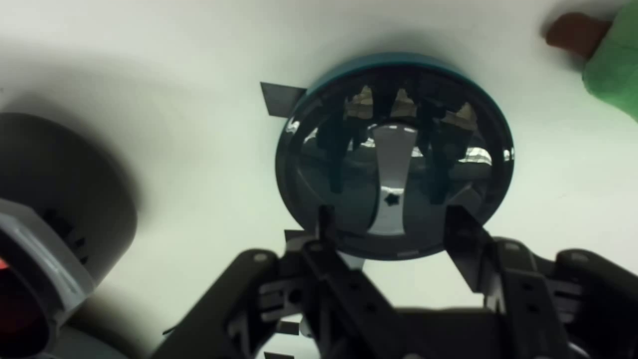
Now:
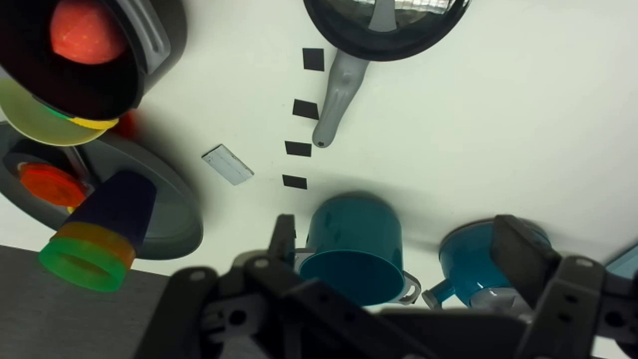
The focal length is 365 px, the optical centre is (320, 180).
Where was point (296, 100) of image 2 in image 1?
hidden
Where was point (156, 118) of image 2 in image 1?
[106, 295]
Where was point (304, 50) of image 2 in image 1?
[286, 231]
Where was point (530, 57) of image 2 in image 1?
[568, 242]
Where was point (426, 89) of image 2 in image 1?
[439, 272]
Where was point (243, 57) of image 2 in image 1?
[211, 237]
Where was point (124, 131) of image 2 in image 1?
hidden
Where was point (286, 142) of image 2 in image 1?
hidden
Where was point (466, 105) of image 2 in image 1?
hidden
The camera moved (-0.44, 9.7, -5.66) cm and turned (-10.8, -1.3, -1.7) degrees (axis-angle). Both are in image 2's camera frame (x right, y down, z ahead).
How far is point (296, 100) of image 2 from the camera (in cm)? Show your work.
Match in image 1: hidden, so can't triangulate
Estimated depth ≈ 34.6 cm
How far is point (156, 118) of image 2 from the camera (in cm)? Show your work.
Match in image 1: (106, 295)
Lens distortion: small
Corrected for the turn = (106, 295) rotated by (10.8, 1.3, 1.7) degrees = (123, 216)
Parallax in y = 216 − 118 = 98 px
Pixels from centre = 216 − 180 = 36 px
Depth = (focal length × move down − pixels from centre × move ahead) / parallax = (365 × 9.7 − 36 × (-5.66)) / 98 = (3540.5 − (-203.76)) / 98 = 3744.26 / 98 = 38.2 cm
